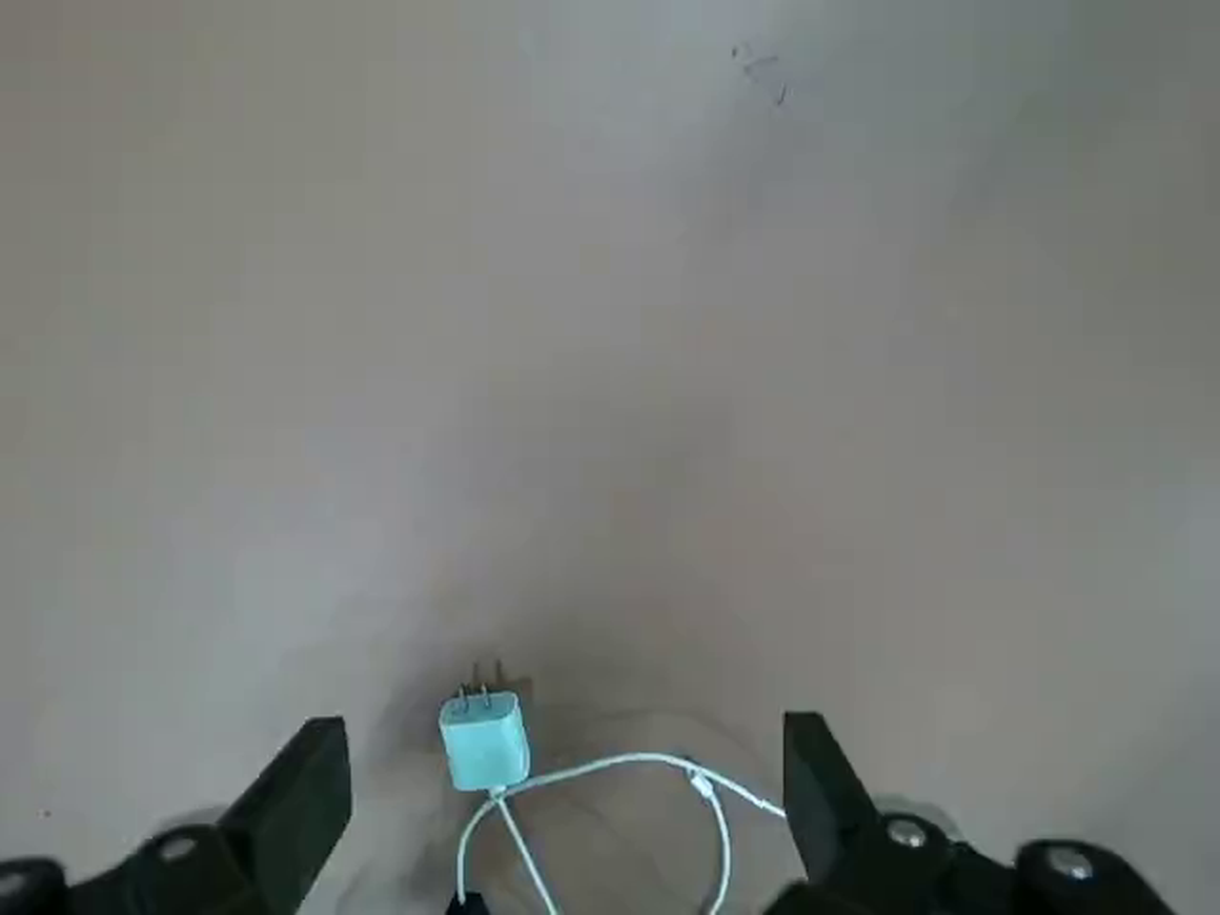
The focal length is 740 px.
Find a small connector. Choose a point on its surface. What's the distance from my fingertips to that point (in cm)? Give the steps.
Where the fingertips would meet: pixel (572, 719), depth ≈ 15.6 cm
Small connector: pixel (485, 738), depth ≈ 39.4 cm
Ahead = object depth - fingertip depth = 39.4 - 15.6 = 23.8 cm
Right of the fingertips ≈ -6.0 cm
Down from the fingertips ≈ 9.4 cm
Total distance = sqrt(ahead^2 + right^2 + down^2) = sqrt(23.8^2 + (-6.0)^2 + 9.4^2) = 26.3 cm
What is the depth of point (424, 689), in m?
0.417
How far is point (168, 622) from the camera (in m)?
0.405
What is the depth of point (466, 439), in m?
0.375
